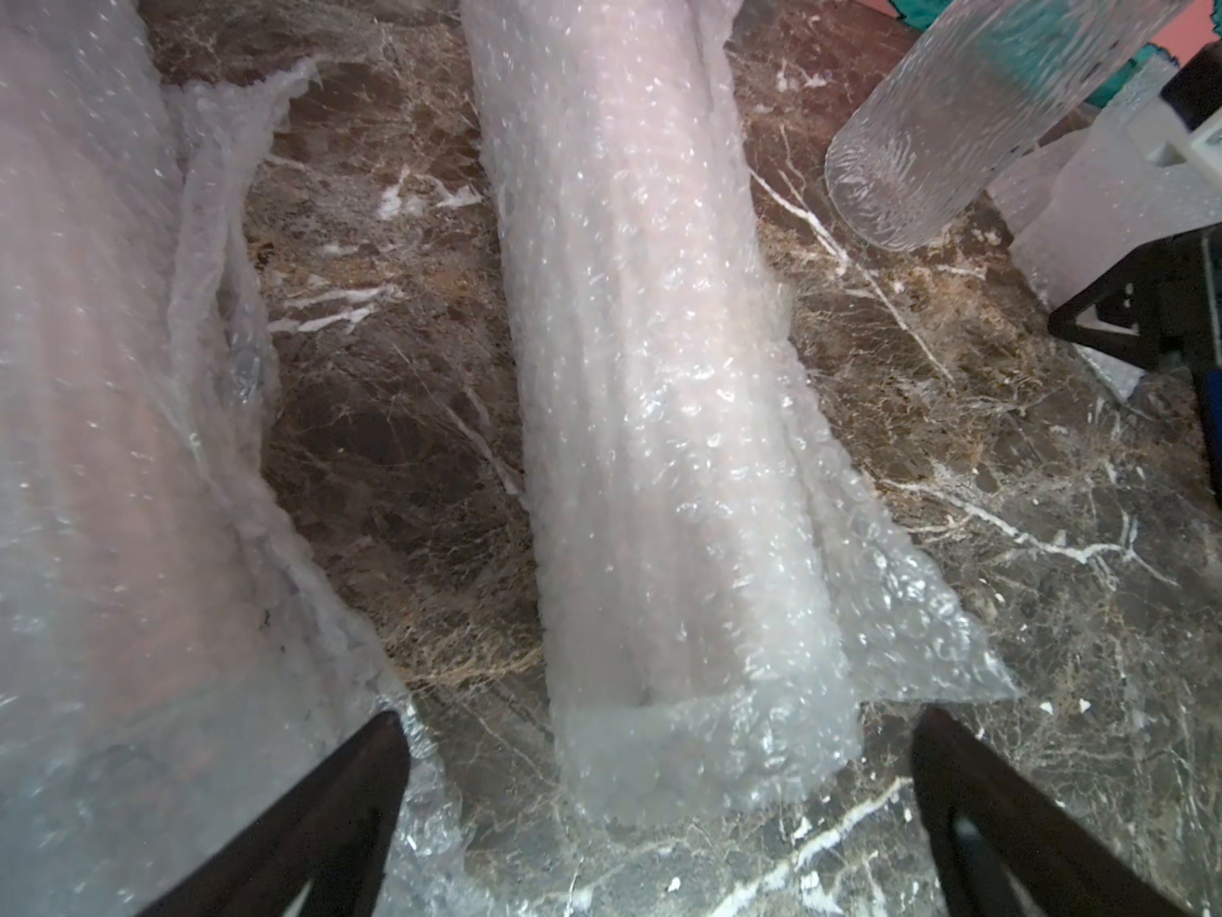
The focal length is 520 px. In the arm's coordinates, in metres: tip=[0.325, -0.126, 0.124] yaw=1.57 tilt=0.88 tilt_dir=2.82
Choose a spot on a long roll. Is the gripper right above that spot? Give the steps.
Long roll: at (673, 398)
Spot straight below the gripper: (604, 713)
Gap right in the picture ≈ 0.013 m
Gap up in the picture ≈ 0.076 m
Picture right, in the arm's axes = (cos(yaw), sin(yaw)) = (cos(1.57), sin(1.57)) = (0.001, 1.000)
Picture up, in the arm's axes = (-sin(yaw), cos(yaw)) = (-1.000, 0.001)
Move = gap right × picture right + gap up × picture up = 0.013 × (0.001, 1.000) + 0.076 × (-1.000, 0.001) = (-0.076, 0.013) m
New position = tip + move = (0.325, -0.126) + (-0.076, 0.013) = (0.249, -0.113) m
Length of the move = √((-0.076)² + 0.013²) = 0.077 m
Lined up (within 0.02 m)? 0.077 ≥ 0.02, so no
